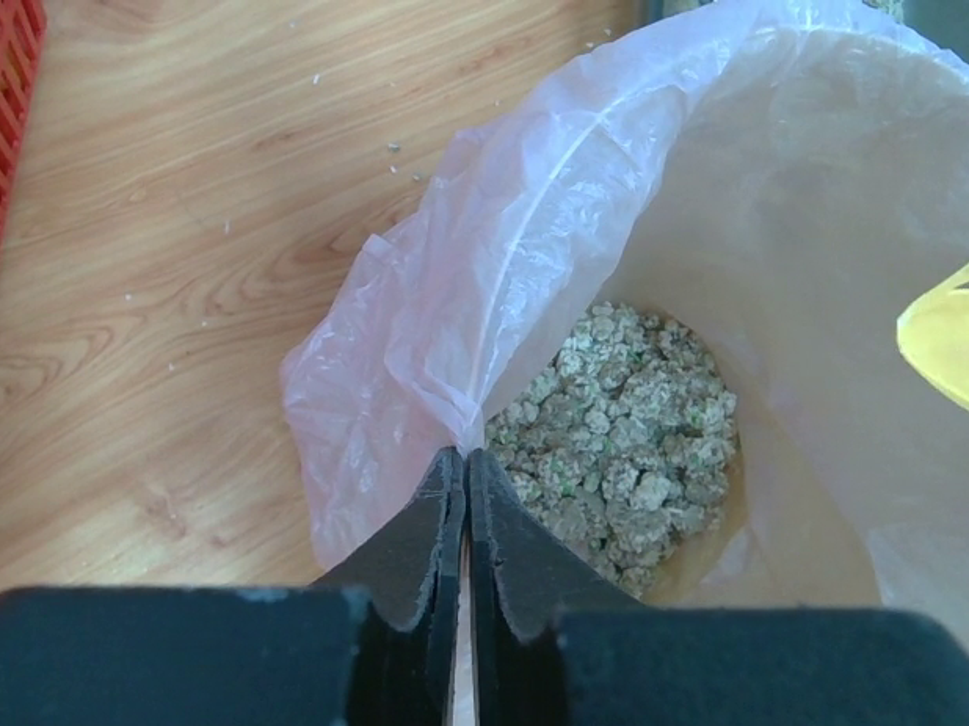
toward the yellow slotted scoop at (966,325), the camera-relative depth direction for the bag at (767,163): closer
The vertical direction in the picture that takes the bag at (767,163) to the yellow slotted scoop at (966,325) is down.
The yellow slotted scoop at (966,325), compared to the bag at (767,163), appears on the right side in the image.
